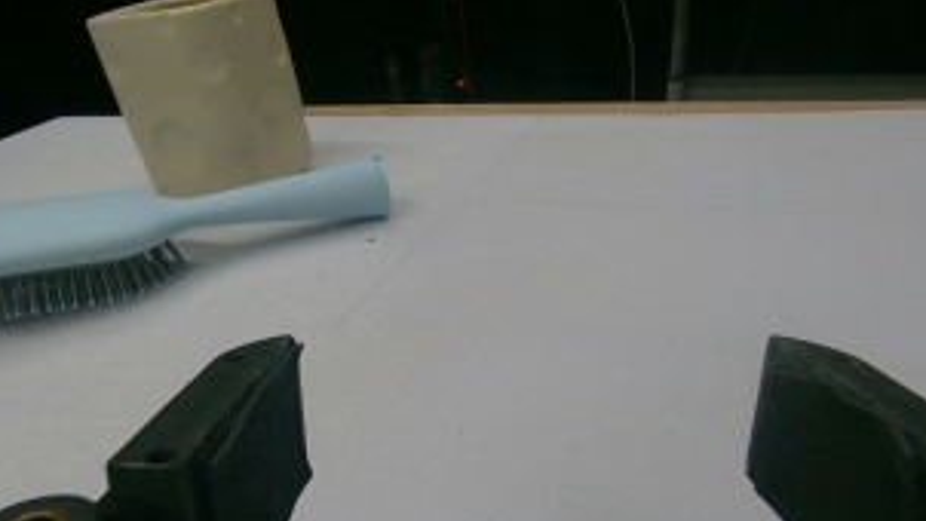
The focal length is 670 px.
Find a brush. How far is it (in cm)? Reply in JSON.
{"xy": [44, 258], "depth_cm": 28.4}
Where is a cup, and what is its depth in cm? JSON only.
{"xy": [191, 50], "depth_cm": 33.3}
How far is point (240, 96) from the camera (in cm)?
35.6
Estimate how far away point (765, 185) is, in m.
0.328
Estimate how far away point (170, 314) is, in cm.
29.8
